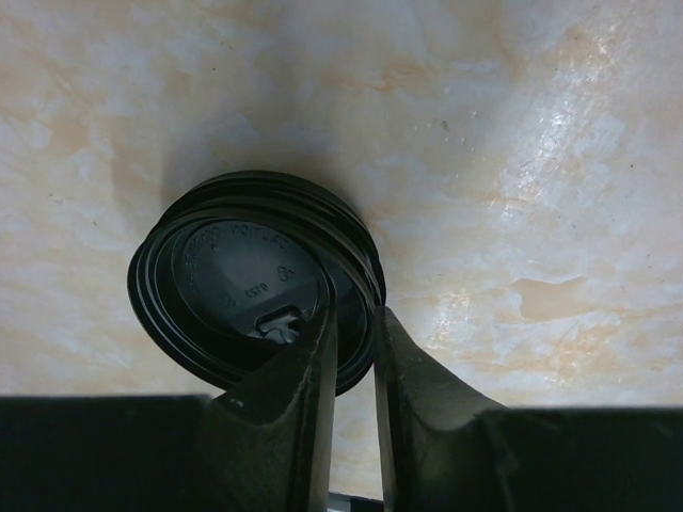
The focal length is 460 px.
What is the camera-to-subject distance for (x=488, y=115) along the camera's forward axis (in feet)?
0.51

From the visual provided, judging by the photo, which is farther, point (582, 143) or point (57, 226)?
point (57, 226)

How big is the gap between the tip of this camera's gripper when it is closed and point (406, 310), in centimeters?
7.6

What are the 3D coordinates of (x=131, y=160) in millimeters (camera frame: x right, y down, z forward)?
(-81, -37, 180)

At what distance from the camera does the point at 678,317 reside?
8.14 inches

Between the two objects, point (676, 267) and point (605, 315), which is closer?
point (676, 267)

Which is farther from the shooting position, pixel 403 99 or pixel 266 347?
pixel 266 347

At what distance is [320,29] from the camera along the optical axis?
0.14 metres

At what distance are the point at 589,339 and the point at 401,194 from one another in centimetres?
12.6

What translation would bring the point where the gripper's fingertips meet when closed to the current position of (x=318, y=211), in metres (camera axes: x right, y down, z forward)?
(-0.012, -0.035, 0.014)

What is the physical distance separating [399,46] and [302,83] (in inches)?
1.34

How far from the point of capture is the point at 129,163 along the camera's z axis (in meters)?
0.18

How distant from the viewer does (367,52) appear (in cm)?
14.6

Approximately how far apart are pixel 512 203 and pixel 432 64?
63 mm

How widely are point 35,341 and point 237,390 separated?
24.3 centimetres

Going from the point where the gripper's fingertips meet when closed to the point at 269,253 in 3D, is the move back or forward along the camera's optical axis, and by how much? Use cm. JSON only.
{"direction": "forward", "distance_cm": 2.1}

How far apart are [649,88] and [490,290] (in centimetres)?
9.9

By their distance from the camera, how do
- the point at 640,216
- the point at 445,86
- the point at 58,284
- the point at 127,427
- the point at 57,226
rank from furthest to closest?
the point at 58,284 → the point at 57,226 → the point at 640,216 → the point at 445,86 → the point at 127,427

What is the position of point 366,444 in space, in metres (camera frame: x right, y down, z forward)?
(0.017, 0.126, 0.308)

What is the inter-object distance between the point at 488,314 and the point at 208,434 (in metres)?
0.20

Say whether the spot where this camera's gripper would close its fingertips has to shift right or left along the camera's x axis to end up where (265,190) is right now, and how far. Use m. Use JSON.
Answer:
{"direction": "left", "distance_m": 0.031}

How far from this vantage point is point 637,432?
31 millimetres

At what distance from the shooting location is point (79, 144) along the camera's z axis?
178 mm

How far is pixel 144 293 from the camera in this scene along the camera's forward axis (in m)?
0.17

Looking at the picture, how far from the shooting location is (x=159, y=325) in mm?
183

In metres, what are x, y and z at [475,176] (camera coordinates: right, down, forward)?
(0.050, -0.030, 0.170)

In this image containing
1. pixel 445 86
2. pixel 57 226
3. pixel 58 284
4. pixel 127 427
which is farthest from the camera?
pixel 58 284
